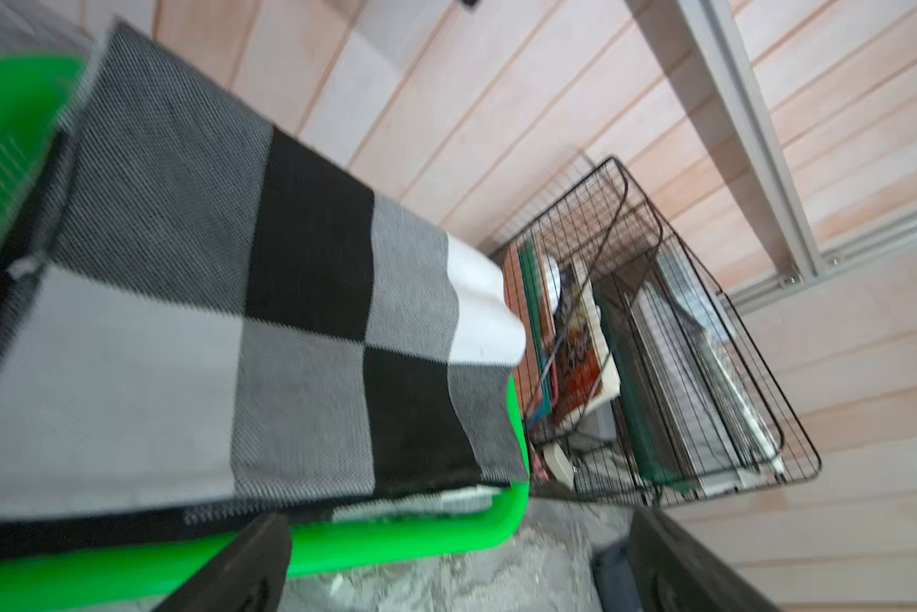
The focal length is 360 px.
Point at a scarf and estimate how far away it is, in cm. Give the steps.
Location: (204, 323)
Opposite edges: (193, 68), (247, 515)
Size in pixels = sqrt((247 - 193)^2 + (515 - 68)^2) = 450 px
True size ≈ 22.6 cm
Depth = focal length * true size / size in pixels = 360 * 22.6 / 450 = 18.1 cm
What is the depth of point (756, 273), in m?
0.66
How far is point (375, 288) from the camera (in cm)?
26.7
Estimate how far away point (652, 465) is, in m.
0.45
